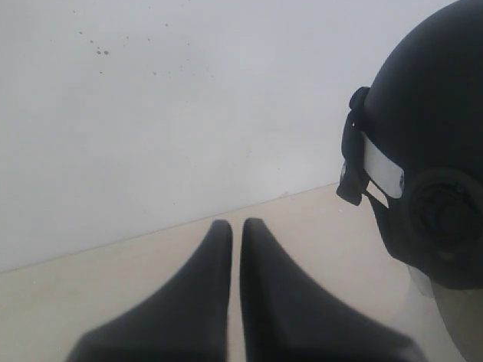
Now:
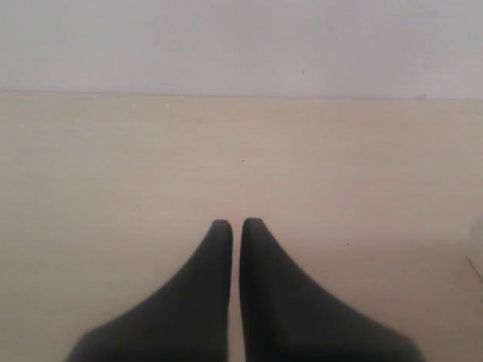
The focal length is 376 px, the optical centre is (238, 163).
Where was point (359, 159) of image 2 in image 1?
hidden
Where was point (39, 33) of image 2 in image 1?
out of view
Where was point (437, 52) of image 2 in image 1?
[288, 158]
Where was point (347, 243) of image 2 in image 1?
out of view
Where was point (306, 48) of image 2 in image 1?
[174, 185]
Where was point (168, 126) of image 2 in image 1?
[44, 317]
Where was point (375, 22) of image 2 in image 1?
[229, 150]
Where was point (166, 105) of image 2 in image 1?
[38, 282]
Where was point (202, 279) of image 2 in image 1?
on the gripper
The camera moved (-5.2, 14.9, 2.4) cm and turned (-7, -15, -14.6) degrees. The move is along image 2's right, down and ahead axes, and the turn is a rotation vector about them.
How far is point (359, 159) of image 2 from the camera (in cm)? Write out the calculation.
Match in image 1: hidden, so can't triangulate
Depth by eye: about 52.8 cm
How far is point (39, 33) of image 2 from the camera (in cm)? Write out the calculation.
Match in image 1: out of view, so can't triangulate
Depth by eye: about 62.3 cm
